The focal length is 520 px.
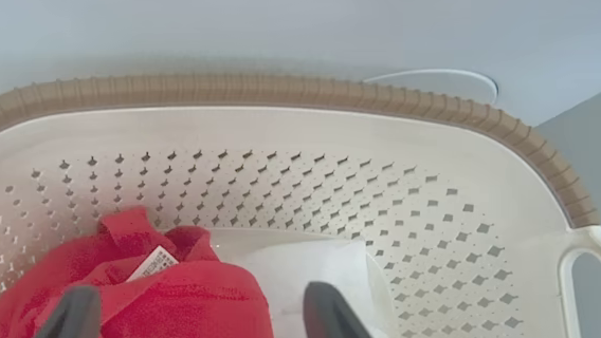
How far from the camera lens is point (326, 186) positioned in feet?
0.886

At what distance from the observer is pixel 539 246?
0.234 meters

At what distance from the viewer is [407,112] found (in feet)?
0.728

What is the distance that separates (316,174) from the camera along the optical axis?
0.856ft

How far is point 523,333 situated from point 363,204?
0.308ft

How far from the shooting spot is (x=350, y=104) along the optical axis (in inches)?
8.57

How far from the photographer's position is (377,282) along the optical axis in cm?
30.5

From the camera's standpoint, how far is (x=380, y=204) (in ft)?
0.916

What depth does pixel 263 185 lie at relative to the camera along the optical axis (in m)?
0.264

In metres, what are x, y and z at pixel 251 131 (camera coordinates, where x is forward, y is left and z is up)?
(0.221, 0.021, 0.015)

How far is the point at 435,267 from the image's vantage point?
0.275 meters

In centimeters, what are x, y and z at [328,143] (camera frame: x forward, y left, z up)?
(23.7, -1.2, 1.1)

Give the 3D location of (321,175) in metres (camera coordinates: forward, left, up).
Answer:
(0.263, -0.010, -0.004)
